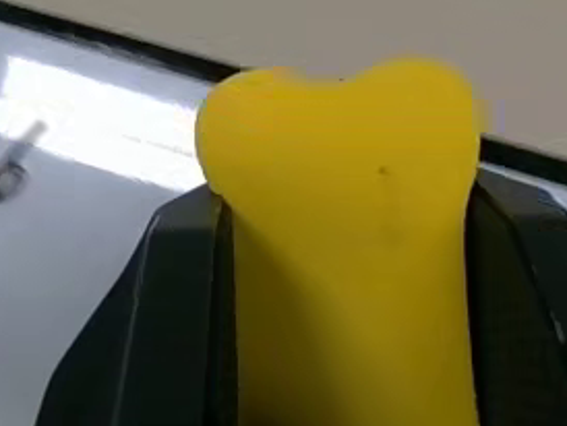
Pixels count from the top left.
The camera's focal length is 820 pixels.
<question>Need to know if the spot at pixel x=261, y=259 is further from the camera than the spot at pixel x=145, y=416. Answer yes or no.</question>
<answer>Yes</answer>
<question>The spot at pixel x=309, y=139 and the spot at pixel x=118, y=360: which one is nearer to the camera?</question>
<answer>Between the spot at pixel x=118, y=360 and the spot at pixel x=309, y=139, the nearer to the camera turns out to be the spot at pixel x=118, y=360.</answer>
<question>Distance of the spot at pixel x=332, y=344 from camera < 1.5 in? Answer yes or no.</question>
<answer>No</answer>
<question>depth of the yellow eraser at x=340, y=255
(Unit: inches)</question>
<answer>The picture puts the yellow eraser at x=340, y=255 at a depth of 3.4 in.</answer>
<question>What depth does the camera see the spot at pixel x=154, y=284 at, in inches?</question>
<answer>The spot at pixel x=154, y=284 appears at a camera distance of 2.9 in.</answer>
